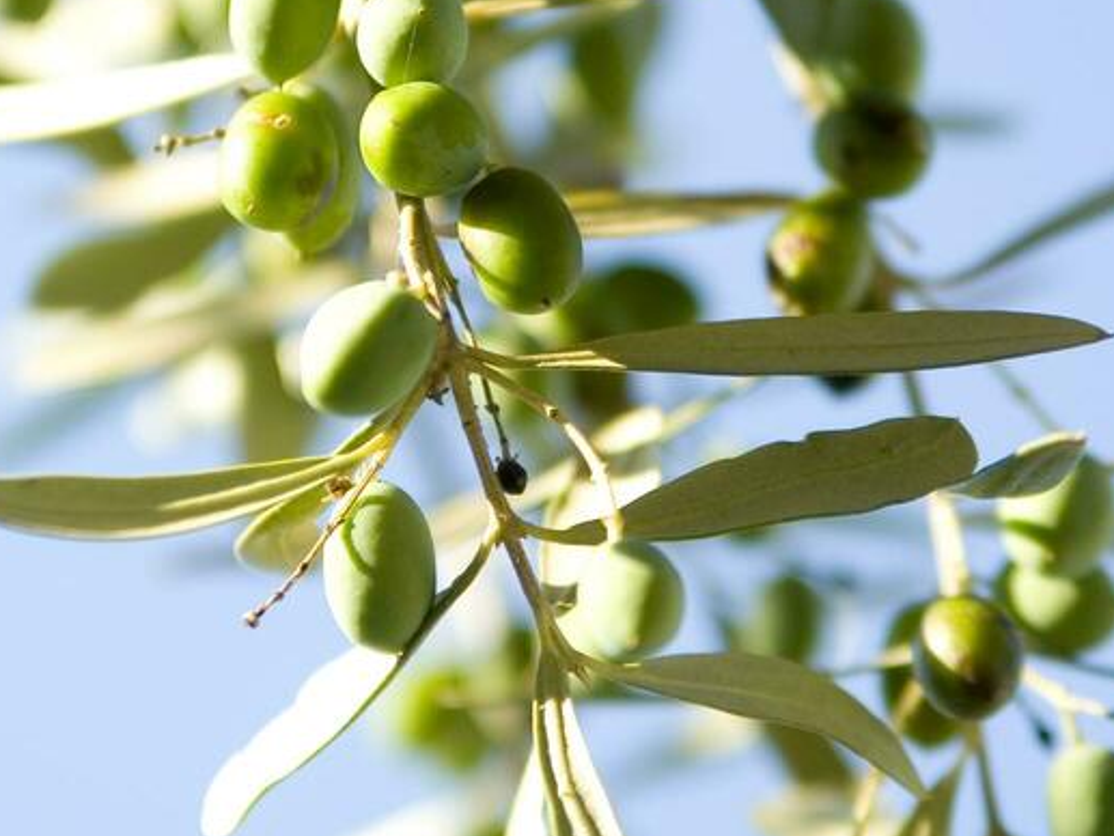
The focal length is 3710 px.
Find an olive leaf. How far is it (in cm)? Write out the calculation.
Location: (828, 343)
Edge pixels: (522, 360), (1104, 335)
Apparent span = √((1104 − 522)² + (360 − 335)²) = 583 px
Physical span ≈ 6.6 cm
Depth = focal length × physical span ÷ apparent span = 3710 × 6.6 ÷ 583 = 42.0 cm
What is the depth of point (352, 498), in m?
0.426
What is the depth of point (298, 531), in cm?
44.7
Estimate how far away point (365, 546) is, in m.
0.422
